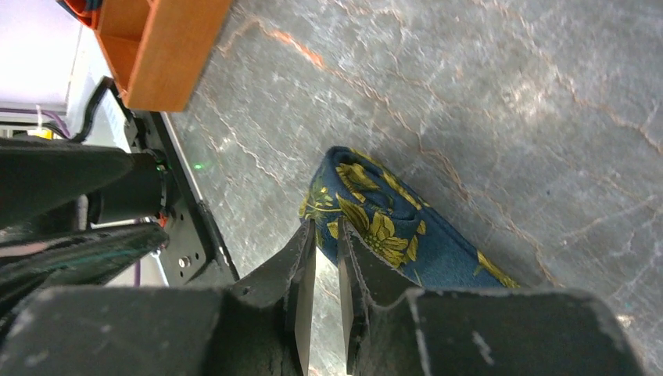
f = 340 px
point (560, 121) camera range: 125 millimeters
point (531, 51) / point (255, 181) distance: 186 millimeters
point (546, 247) depth (from camera): 132 millimeters
range to point (369, 259): 99 millimeters
point (442, 57) depth: 152 millimeters
depth reading for point (316, 52): 200 millimeters
point (255, 181) vs point (531, 51) nearer: point (531, 51)
